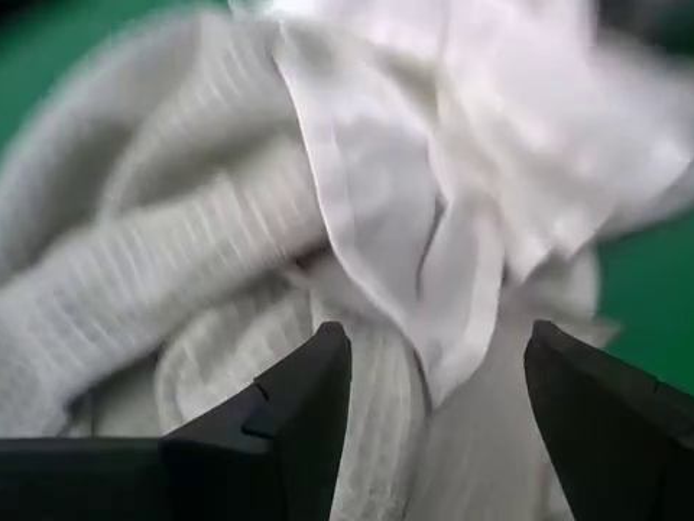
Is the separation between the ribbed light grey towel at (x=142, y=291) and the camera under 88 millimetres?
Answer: No.
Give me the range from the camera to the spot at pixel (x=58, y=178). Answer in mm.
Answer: About 222 millimetres.
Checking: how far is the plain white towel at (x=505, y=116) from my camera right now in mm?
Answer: About 200 millimetres.
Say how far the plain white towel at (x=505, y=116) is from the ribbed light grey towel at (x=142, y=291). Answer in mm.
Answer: About 170 millimetres.
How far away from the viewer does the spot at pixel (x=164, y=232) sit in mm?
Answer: About 200 millimetres.
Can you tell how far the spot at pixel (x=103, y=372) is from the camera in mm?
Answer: About 202 millimetres.
